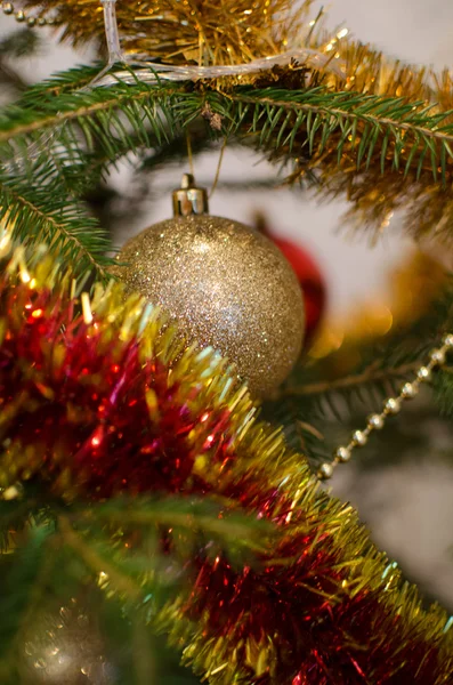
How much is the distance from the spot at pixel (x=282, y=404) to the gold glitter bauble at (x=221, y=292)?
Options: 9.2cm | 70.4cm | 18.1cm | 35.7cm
9.2cm
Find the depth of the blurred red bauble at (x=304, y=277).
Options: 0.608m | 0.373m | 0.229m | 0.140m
0.373m
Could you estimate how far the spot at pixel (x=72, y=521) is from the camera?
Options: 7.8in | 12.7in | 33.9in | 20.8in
7.8in
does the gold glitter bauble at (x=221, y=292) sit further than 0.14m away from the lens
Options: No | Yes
Yes
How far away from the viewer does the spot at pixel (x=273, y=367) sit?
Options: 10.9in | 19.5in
10.9in
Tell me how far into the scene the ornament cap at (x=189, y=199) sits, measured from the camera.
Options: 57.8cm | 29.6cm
29.6cm
